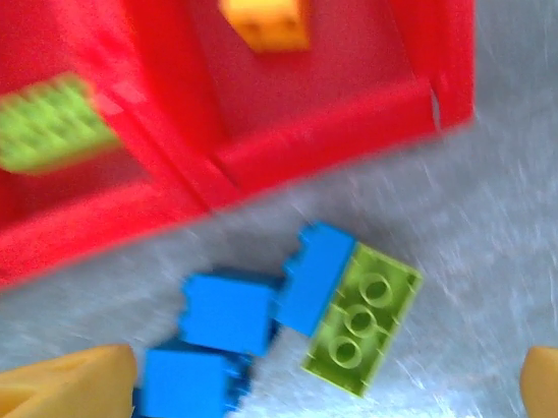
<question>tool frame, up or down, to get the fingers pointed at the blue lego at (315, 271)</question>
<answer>Down.</answer>
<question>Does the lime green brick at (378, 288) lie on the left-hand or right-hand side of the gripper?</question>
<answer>Right.</answer>
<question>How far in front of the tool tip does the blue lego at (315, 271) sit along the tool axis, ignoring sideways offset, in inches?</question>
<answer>3.0 in.</answer>
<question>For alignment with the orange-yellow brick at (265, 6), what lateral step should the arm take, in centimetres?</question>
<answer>Left by 2.8 cm.</answer>
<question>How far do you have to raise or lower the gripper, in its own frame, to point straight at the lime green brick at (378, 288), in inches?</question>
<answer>Down by 1.5 in.</answer>
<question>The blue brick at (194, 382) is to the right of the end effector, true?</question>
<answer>No.</answer>
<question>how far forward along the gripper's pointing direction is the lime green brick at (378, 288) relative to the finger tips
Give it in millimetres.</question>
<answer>84 mm.</answer>
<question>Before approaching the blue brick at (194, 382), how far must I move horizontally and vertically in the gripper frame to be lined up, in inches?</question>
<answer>Left by 2.4 in, down by 2.9 in.</answer>
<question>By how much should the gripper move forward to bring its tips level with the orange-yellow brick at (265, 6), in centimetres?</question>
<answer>12.2 cm.</answer>
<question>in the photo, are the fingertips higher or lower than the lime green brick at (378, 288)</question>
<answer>Lower.</answer>
